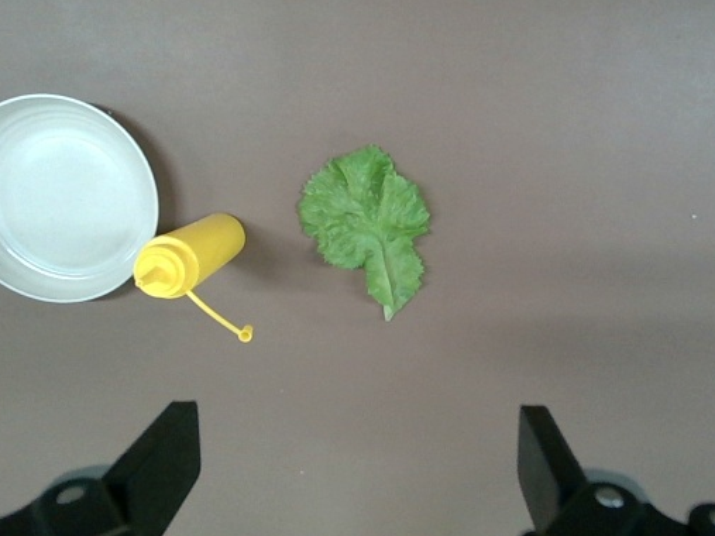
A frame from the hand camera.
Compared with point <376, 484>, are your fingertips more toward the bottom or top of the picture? Top
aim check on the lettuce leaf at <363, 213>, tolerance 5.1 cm Yes
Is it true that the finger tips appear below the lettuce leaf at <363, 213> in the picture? Yes
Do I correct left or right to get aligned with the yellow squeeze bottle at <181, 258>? Left
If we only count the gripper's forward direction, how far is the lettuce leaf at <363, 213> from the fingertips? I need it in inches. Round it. Approximately 14 in
